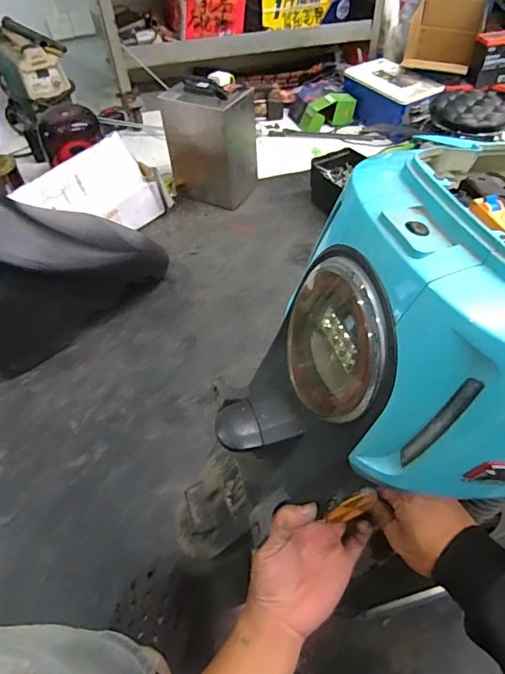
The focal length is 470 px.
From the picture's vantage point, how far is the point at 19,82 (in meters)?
1.728

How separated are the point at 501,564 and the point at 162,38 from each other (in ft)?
6.076

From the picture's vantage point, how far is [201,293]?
1.265 meters

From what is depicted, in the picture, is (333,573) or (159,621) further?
(159,621)

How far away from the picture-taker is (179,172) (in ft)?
4.930

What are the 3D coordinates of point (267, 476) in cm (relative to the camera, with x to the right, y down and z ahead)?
(1.7, 14.6, 50.1)

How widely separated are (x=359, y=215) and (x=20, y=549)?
0.866m

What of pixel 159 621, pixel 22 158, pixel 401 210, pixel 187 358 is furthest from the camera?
pixel 22 158

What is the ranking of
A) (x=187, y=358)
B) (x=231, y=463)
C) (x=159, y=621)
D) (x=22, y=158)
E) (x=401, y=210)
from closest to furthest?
(x=401, y=210), (x=231, y=463), (x=159, y=621), (x=187, y=358), (x=22, y=158)

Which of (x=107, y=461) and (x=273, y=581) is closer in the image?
(x=273, y=581)

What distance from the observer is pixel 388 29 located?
1.773 meters

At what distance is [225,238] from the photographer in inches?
55.21

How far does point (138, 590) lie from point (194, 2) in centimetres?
175.1

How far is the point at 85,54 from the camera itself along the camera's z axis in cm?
190.7

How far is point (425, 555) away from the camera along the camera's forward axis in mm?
442

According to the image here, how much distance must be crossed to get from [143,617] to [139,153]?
4.749 ft

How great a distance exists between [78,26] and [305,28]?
90.2cm

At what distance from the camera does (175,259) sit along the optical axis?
4.477 ft

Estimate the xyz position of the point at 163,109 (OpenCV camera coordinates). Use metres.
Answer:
(-0.254, -0.663, 1.365)

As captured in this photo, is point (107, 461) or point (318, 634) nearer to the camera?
point (318, 634)

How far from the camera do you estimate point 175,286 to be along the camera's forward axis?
1.292m

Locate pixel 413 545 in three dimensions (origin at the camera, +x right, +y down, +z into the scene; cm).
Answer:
(15.7, 20.0, 45.1)

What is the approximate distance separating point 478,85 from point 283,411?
1.721 meters
